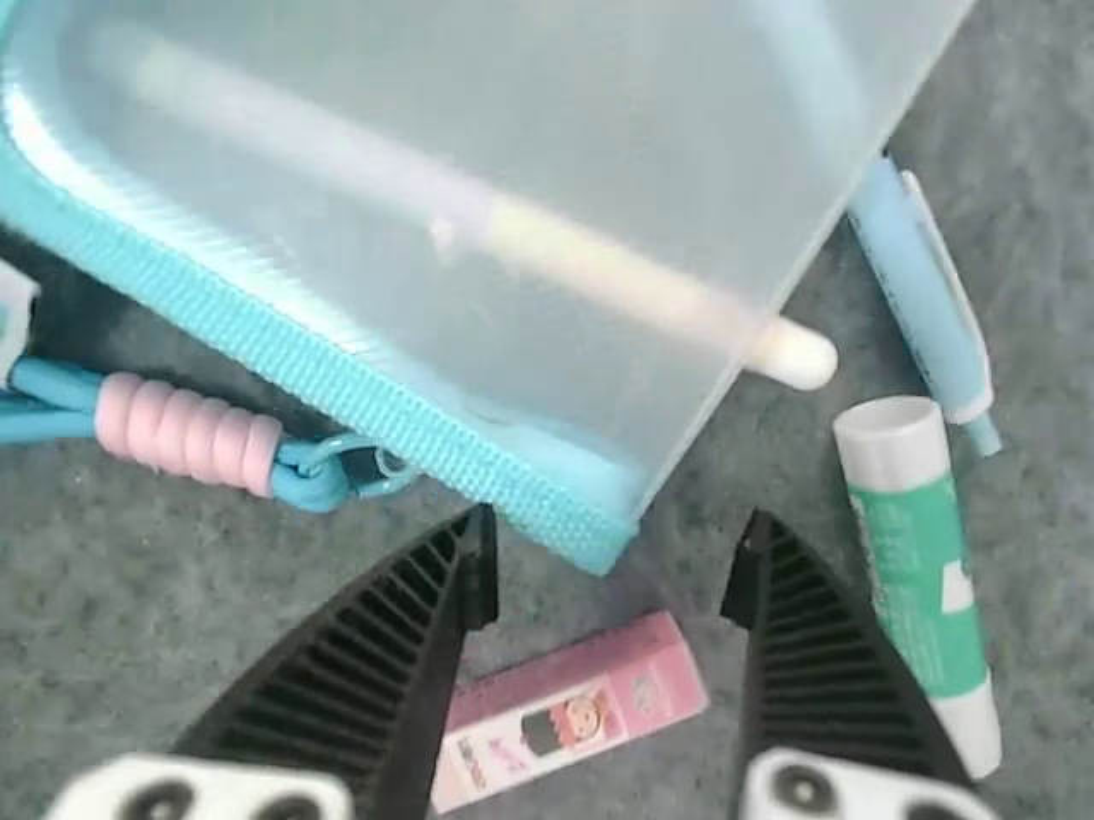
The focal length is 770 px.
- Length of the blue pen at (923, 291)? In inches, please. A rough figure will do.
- 3 in.
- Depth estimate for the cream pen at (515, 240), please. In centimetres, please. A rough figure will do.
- 15 cm.
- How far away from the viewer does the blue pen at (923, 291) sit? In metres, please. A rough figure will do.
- 0.16 m.
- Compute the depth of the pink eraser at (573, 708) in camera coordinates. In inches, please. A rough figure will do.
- 6 in.
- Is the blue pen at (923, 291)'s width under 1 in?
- Yes.
